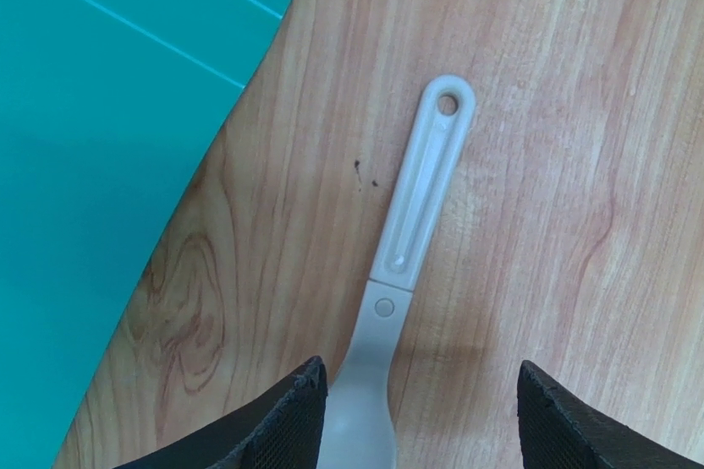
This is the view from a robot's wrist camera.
Lateral offset, tool tip to the small white spoon located at column 398, row 270? Give it in centimeters. Digits only. Positive means right.
-0.6
how far do the fingers have to go forward to get to the small white spoon located at column 398, row 270
Give it in centimeters. Digits only.
2.2
